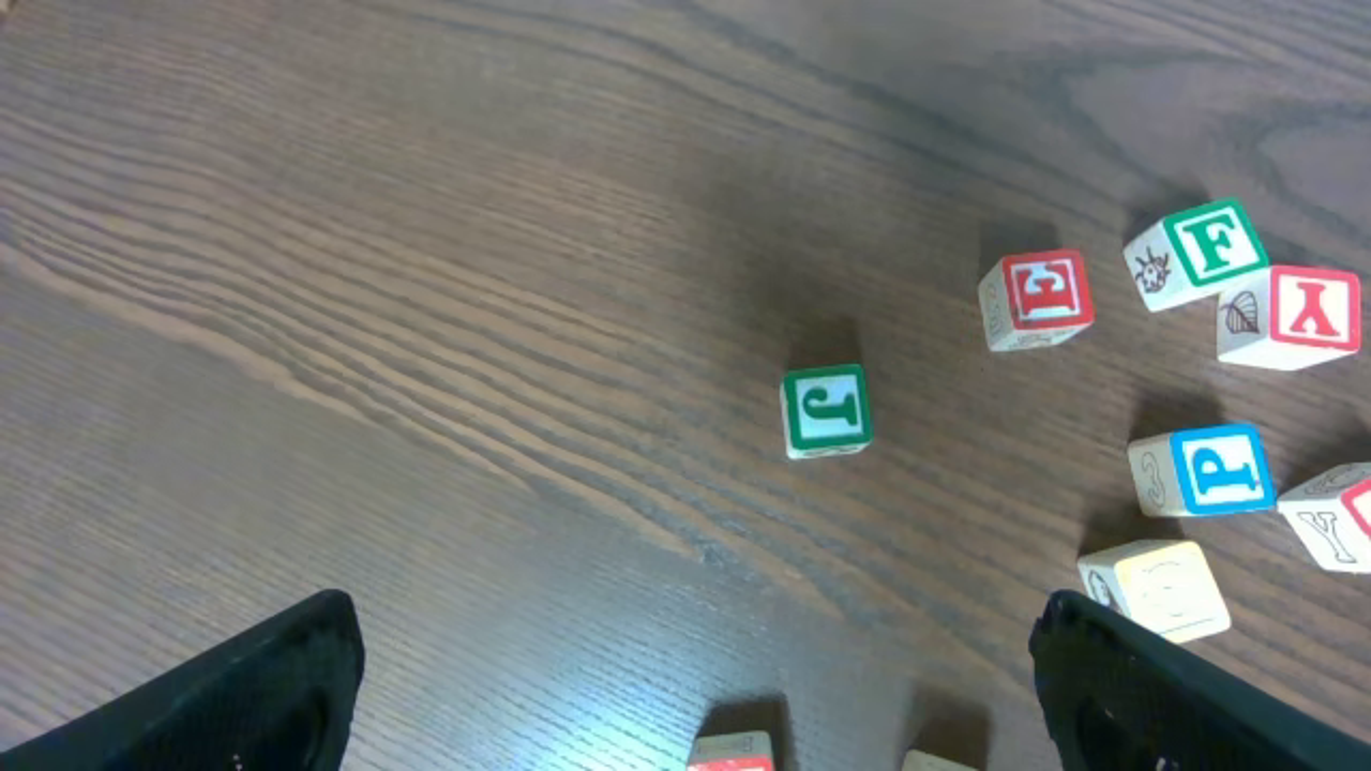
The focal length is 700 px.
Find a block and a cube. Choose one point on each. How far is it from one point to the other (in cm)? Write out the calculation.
Block: pixel (1196, 249), depth ~ 25.8 cm
Cube: pixel (1035, 288), depth ~ 26.1 cm
Offset across the image ~ 6.1 cm
Depth offset = 26.1 - 25.8 = 0.3 cm
Straight-line distance = sqrt(offset across the image**2 + depth offset**2) = sqrt(6.1**2 + 0.3**2) = 6.1 cm
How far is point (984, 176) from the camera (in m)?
0.304
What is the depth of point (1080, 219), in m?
0.296
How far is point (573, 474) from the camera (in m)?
0.294
